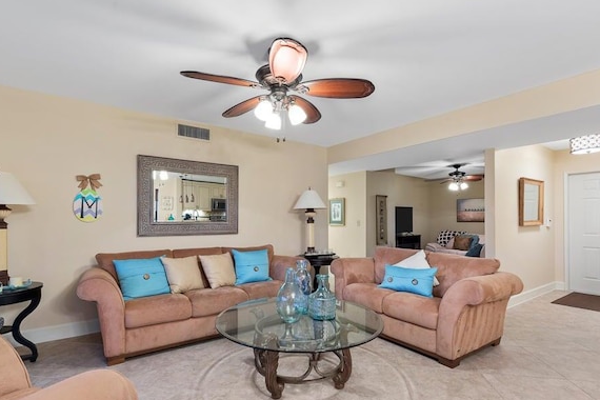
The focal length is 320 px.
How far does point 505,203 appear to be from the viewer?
4.34 m

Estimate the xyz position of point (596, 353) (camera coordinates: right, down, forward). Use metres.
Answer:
(2.68, 1.39, 2.89)

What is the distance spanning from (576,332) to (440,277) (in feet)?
5.38

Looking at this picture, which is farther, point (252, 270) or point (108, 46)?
point (252, 270)

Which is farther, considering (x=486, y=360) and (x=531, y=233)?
(x=531, y=233)

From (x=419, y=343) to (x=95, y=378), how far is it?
101 inches

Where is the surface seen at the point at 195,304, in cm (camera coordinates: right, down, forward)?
(-98, 98, 295)

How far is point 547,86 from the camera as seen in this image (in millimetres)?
2865

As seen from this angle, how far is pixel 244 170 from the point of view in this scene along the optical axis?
4426 mm

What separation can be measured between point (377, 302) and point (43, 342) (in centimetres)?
328

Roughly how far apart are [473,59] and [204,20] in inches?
76.1

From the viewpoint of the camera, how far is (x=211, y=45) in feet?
7.37

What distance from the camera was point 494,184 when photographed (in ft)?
13.6

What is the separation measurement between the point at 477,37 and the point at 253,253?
2.95 metres

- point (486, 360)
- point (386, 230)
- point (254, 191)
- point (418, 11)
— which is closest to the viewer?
point (418, 11)

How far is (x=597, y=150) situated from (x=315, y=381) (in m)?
4.88

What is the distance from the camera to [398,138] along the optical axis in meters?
4.15

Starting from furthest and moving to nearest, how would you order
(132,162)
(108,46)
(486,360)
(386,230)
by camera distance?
1. (386,230)
2. (132,162)
3. (486,360)
4. (108,46)

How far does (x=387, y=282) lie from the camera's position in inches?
133

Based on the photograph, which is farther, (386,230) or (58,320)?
(386,230)

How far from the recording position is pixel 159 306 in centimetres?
276

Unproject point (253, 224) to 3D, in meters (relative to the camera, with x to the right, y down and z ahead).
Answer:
(-0.66, 0.35, 4.49)

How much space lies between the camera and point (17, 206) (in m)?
2.99
